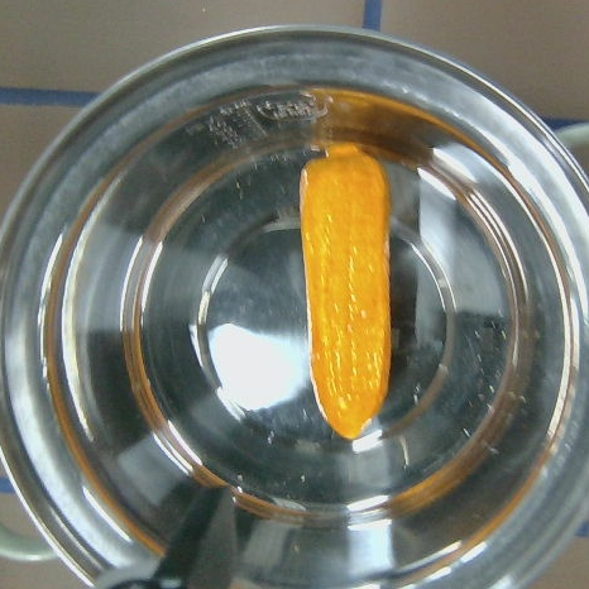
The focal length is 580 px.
fingertip move to the corn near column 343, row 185: left 2.2 cm, then up 9.4 cm, then forward 10.8 cm
